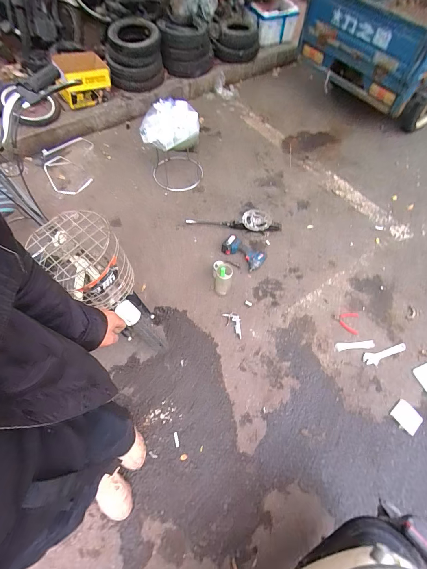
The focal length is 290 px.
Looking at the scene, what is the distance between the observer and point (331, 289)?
5.322ft

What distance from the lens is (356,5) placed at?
1.637m

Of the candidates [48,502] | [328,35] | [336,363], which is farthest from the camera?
[328,35]

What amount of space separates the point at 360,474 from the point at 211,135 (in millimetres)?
2321

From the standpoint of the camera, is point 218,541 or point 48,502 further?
point 218,541

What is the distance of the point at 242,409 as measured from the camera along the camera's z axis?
4.281 ft

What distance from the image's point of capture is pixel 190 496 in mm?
1139

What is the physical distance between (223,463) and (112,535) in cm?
47.0

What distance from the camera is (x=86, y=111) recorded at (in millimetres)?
2059

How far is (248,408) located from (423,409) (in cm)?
79.3

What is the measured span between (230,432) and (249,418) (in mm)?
102

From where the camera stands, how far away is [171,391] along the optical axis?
1.333 metres

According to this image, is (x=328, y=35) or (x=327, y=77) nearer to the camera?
(x=328, y=35)

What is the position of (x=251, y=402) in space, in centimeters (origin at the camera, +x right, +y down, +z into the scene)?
(17.5, 53.8, 131.9)

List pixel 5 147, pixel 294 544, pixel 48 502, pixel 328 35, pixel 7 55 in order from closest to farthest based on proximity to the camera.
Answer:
pixel 48 502 < pixel 5 147 < pixel 294 544 < pixel 328 35 < pixel 7 55

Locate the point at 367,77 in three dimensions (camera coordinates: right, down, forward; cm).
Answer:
(102.0, -136.7, 191.6)

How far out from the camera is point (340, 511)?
1118 millimetres

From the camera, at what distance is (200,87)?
2323 mm

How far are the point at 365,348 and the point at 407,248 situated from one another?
78.0cm

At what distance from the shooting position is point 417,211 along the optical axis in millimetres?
1913

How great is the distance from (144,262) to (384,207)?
5.242 feet

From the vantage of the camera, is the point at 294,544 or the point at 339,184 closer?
the point at 294,544

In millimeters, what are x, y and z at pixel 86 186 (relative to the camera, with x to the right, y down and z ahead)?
(-843, -647, 1915)
